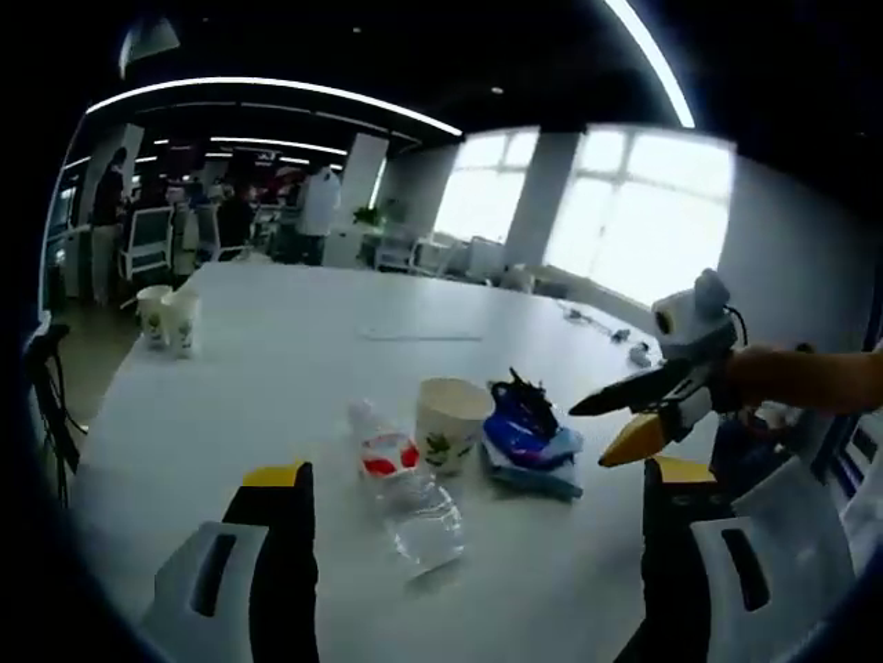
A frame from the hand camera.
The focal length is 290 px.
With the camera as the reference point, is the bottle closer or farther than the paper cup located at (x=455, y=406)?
closer
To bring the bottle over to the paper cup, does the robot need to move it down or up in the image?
up
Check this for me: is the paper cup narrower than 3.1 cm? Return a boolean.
false
